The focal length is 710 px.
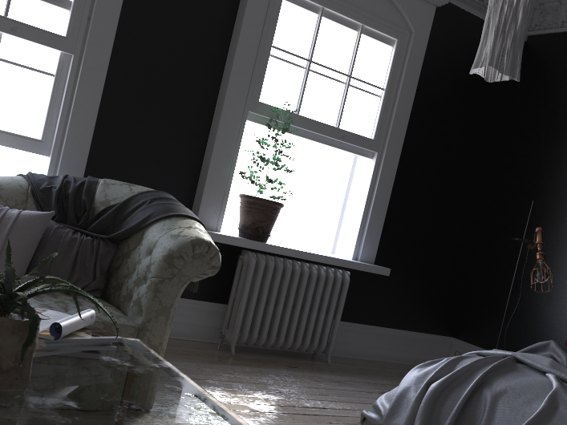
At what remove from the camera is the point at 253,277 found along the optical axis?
5.67 metres

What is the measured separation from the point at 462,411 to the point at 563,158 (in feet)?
12.9

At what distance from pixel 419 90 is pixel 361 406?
10.4 feet

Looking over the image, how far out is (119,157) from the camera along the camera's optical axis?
17.3 ft

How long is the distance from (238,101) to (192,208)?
908 mm

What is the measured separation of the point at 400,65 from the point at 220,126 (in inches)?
74.3

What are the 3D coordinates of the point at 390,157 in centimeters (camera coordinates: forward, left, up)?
(645, -97, 49)

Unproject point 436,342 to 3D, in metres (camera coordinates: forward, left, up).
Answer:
(7.22, -1.57, -1.32)

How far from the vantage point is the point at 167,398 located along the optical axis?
2064mm

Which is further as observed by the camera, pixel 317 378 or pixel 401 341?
pixel 401 341

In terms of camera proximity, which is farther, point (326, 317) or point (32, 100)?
point (326, 317)

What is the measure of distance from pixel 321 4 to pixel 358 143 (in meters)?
1.21

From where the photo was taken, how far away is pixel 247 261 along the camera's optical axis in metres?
5.60

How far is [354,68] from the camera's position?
243 inches

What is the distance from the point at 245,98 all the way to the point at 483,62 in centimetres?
314

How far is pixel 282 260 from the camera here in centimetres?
570

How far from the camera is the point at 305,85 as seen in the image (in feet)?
19.5

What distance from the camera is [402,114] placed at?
21.2ft

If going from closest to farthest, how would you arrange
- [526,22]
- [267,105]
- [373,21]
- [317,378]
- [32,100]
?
[526,22] < [32,100] < [317,378] < [267,105] < [373,21]

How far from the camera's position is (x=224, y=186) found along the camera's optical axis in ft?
18.4

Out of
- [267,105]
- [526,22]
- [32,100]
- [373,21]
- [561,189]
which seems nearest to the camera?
[526,22]

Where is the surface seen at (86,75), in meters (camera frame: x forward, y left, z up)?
(4.95, 1.36, 0.94)

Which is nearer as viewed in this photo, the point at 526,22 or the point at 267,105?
the point at 526,22
